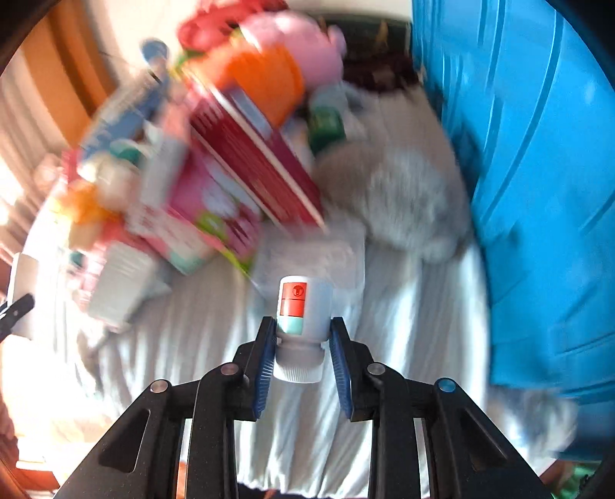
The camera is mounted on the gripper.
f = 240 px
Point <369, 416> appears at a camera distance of 6.6 cm.
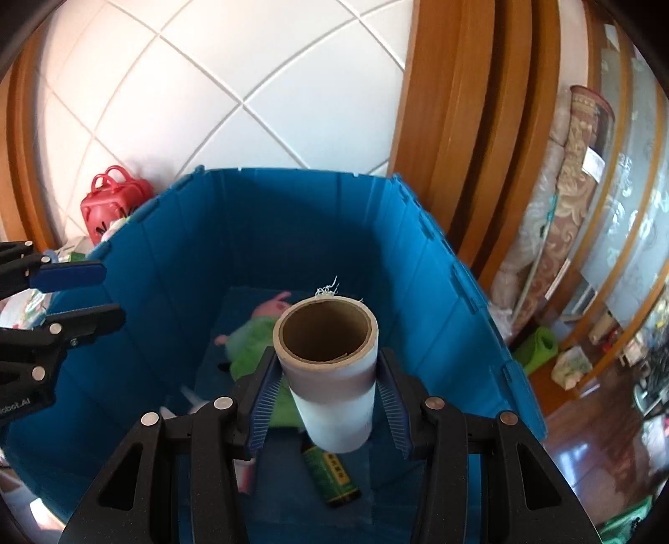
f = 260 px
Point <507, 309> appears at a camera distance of 82.4 cm.
